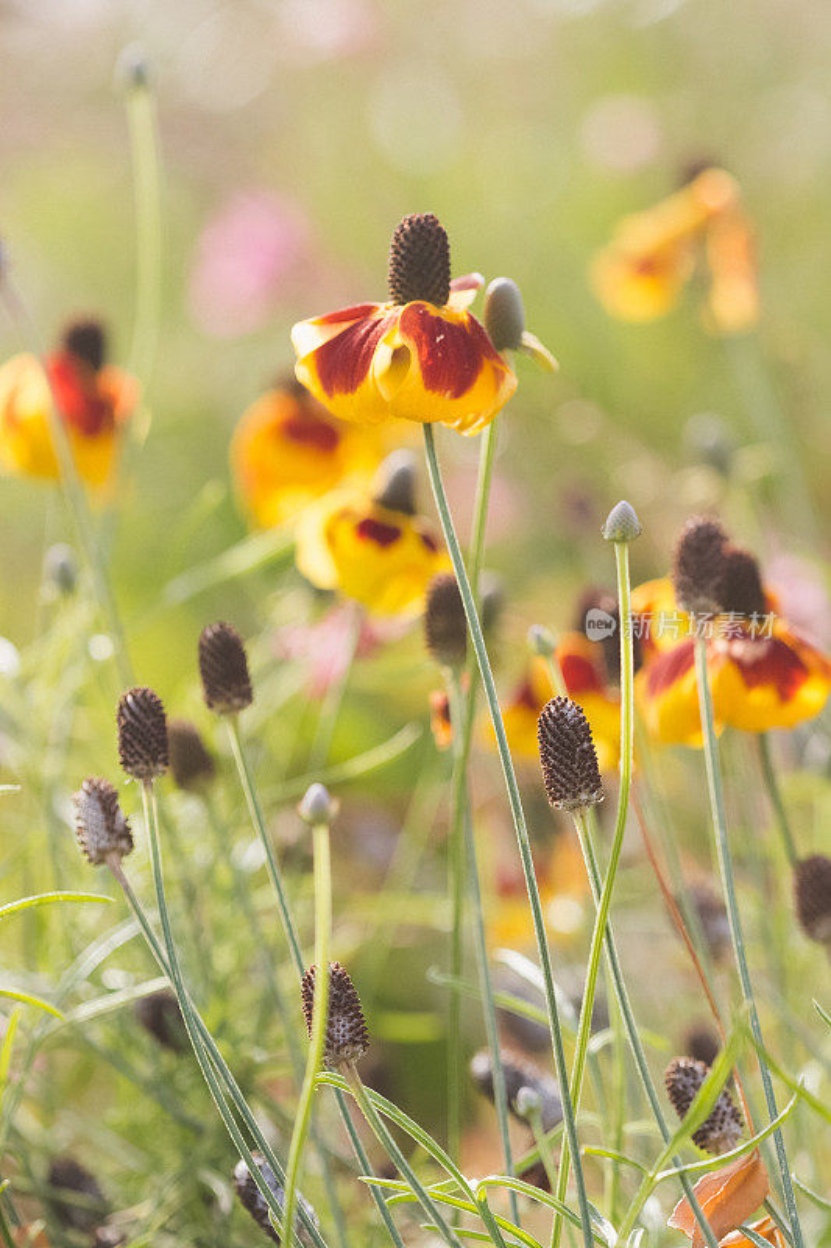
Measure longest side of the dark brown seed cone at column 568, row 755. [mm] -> roughly 17 mm
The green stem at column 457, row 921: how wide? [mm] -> roughly 2 mm
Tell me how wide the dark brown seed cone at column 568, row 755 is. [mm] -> roughly 8 mm
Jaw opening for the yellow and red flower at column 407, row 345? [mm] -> roughly 34 mm
